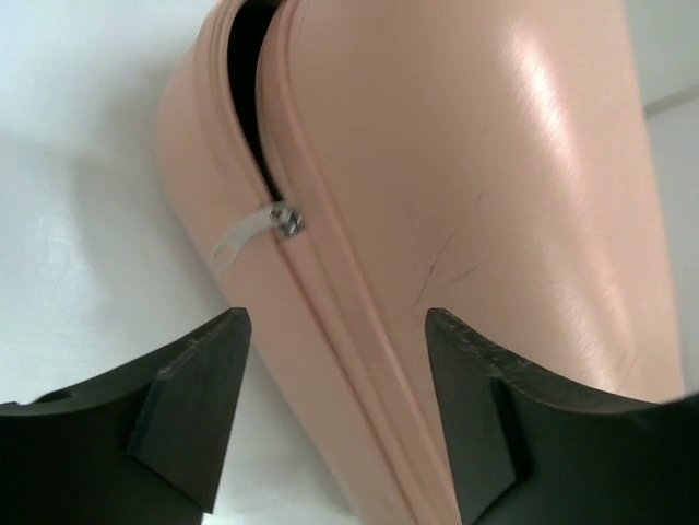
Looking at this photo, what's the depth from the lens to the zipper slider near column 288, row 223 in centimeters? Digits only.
19.0
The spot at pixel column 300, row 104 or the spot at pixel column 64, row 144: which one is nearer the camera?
spot at pixel column 300, row 104
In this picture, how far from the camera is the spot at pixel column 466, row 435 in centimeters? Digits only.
10.0
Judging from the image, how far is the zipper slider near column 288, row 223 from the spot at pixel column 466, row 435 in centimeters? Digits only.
12.1
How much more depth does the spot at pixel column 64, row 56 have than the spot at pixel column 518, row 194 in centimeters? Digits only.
5.7
